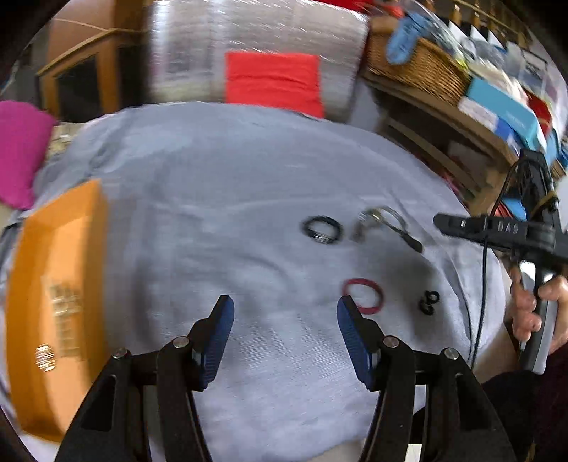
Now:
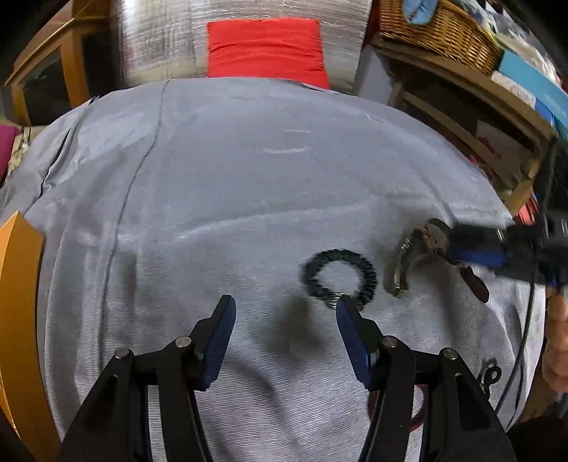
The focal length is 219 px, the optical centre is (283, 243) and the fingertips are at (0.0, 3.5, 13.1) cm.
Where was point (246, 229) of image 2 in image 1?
[257, 213]
